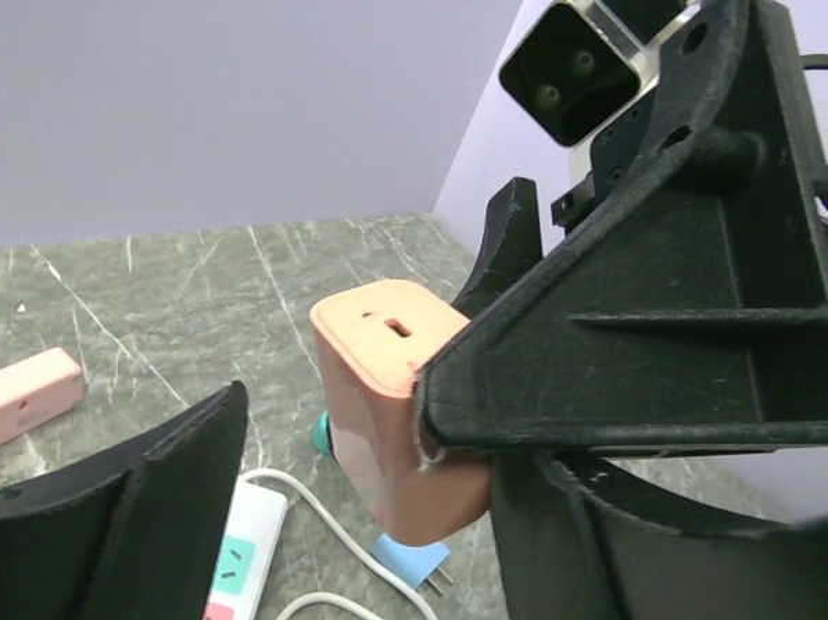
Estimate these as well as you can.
State which side of the image the plug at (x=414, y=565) should be moved toward to align with the gripper.
=> left
To get to the plug, must the white power strip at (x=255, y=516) move right or left in the picture?
=> right
Does a 0.03 m forward stroke of the gripper leave the fingertips short of the white power strip? Write 1 for yes and 0 for no.
=> 1
